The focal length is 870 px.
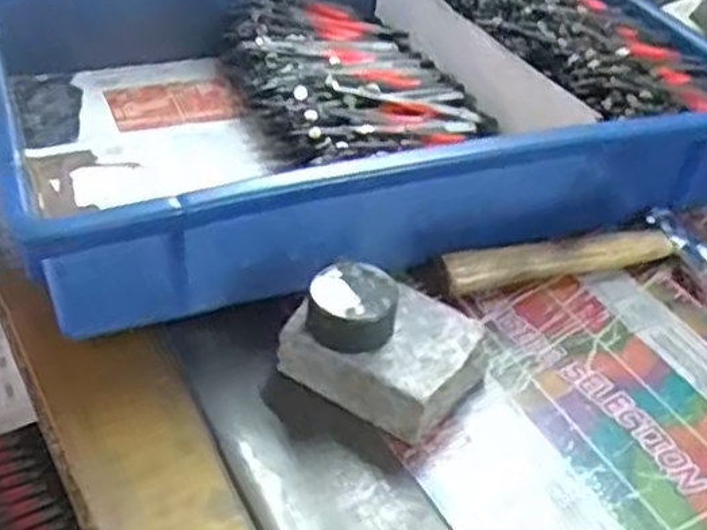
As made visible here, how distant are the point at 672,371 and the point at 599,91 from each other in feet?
0.52

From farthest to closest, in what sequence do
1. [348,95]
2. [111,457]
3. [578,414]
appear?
[348,95]
[578,414]
[111,457]

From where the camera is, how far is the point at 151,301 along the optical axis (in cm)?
39.0

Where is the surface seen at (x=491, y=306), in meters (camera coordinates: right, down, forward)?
(0.071, 0.021, 0.442)

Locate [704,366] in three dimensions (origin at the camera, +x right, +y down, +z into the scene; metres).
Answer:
(0.170, 0.049, 0.417)

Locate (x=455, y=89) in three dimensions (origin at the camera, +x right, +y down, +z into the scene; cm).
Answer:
(6.4, -11.1, 54.1)

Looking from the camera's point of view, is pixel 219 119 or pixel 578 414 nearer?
pixel 578 414

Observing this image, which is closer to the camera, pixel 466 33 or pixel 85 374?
pixel 85 374

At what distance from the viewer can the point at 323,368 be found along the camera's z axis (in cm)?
36.9

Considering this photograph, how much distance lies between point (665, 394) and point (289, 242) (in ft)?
0.62

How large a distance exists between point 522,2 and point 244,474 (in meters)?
0.33

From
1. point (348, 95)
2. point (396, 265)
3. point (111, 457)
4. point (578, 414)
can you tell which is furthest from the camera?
point (348, 95)

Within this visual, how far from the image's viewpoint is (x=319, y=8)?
0.59m

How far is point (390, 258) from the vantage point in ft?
1.47

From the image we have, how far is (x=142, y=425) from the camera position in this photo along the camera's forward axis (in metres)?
0.37

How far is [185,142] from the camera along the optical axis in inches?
20.93

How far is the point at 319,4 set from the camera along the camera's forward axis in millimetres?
590

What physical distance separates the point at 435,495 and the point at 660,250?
20.1 centimetres

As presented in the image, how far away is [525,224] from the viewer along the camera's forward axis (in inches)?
18.63

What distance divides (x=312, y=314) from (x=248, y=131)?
199mm

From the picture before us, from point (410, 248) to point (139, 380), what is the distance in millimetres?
151

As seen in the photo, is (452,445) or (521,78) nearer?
(452,445)

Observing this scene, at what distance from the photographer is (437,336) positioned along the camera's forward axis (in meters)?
0.38
